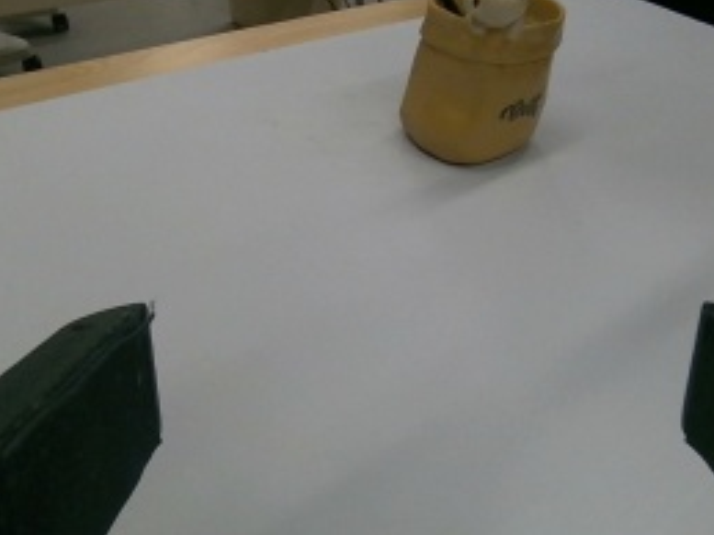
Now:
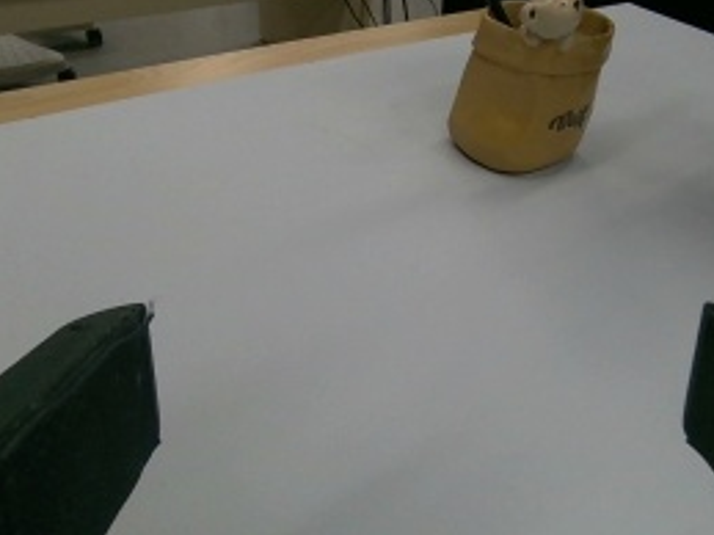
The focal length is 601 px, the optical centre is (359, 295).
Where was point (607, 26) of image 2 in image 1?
[557, 11]
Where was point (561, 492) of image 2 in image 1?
[499, 498]
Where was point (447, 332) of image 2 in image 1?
[392, 334]
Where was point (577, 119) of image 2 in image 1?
[529, 108]
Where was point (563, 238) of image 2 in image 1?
[515, 231]
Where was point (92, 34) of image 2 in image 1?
[57, 19]
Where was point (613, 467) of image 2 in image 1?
[554, 470]
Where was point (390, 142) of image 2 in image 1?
[342, 134]
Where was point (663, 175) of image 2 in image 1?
[619, 162]
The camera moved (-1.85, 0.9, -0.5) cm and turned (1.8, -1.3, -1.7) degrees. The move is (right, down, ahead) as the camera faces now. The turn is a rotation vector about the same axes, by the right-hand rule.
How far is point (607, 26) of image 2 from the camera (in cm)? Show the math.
Same point in image 1: (557, 11)
Lens distortion: small
Corrected for the turn = (557, 11) rotated by (-1.8, 1.3, 1.7) degrees = (577, 38)
Disparity in x = 577 - 607 = -30 px
Pixels from centre = 577 - 359 = 218 px
Depth = (focal length * move right - pixels from centre * move ahead) / disparity = (601 * (-1.85) - 218 * (-0.5)) / (-30) = (-1111.85 - (-109)) / (-30) = -1002.85 / (-30) = 33.4 cm
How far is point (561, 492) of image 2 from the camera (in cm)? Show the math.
Same point in image 1: (499, 498)
Lens distortion: small
Corrected for the turn = (499, 498) rotated by (-1.8, 1.3, 1.7) degrees = (509, 525)
Disparity in x = 509 - 561 = -52 px
Pixels from centre = 509 - 359 = 150 px
Depth = (focal length * move right - pixels from centre * move ahead) / disparity = (601 * (-1.85) - 150 * (-0.5)) / (-52) = (-1111.85 - (-75)) / (-52) = -1036.85 / (-52) = 19.9 cm
